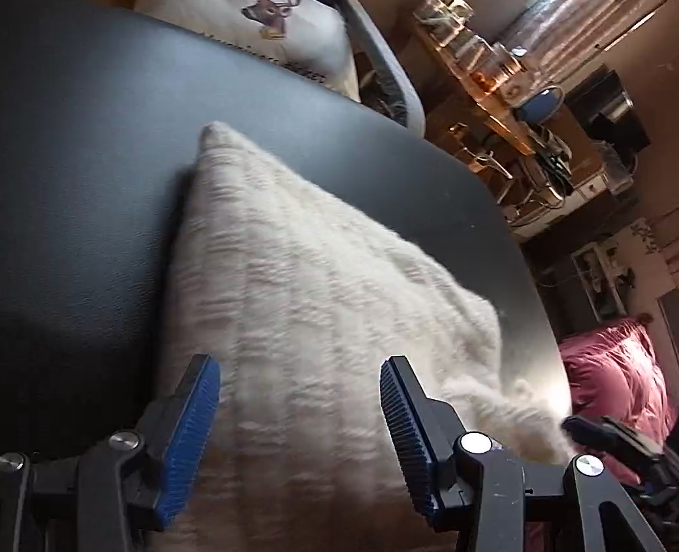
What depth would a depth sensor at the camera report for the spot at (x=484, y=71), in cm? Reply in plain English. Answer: Maybe 119.8 cm.
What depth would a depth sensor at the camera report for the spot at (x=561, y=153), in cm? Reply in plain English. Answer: Maybe 161.4 cm.
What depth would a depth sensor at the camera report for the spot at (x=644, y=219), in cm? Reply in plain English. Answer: Maybe 216.6 cm.
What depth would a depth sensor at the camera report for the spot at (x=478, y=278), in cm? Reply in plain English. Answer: Maybe 52.8 cm.
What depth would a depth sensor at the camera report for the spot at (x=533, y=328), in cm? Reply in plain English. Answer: Maybe 59.2 cm.
